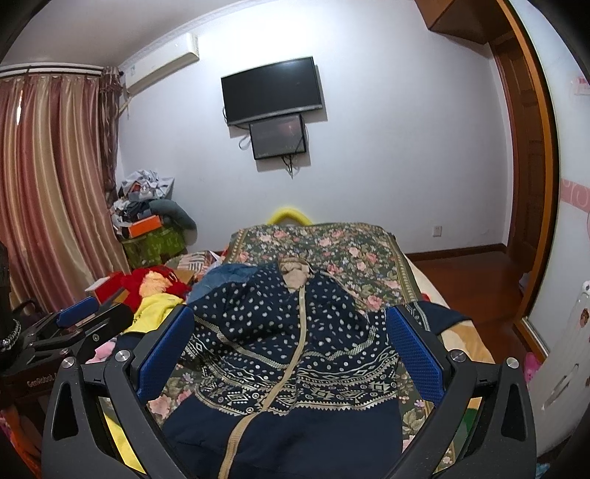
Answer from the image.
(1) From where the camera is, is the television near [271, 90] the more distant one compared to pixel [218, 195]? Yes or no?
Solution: no
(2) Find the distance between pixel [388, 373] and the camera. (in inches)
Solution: 13.4
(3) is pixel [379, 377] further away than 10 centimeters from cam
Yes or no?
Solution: yes
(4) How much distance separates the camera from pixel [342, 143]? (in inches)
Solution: 57.7
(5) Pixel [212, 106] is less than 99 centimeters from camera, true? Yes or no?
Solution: no
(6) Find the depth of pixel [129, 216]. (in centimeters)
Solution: 153.3
